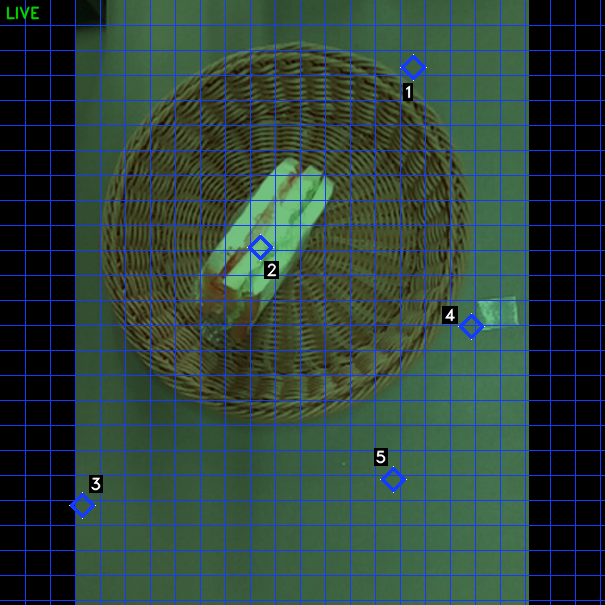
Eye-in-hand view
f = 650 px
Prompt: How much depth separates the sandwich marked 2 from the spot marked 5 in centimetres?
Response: 7 centimeters.

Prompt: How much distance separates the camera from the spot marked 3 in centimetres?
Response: 57 centimeters.

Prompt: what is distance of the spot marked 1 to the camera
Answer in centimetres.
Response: 57 centimeters.

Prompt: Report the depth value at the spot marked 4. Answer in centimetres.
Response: 55 centimeters.

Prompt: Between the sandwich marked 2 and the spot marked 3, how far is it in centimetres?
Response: 31 centimeters.

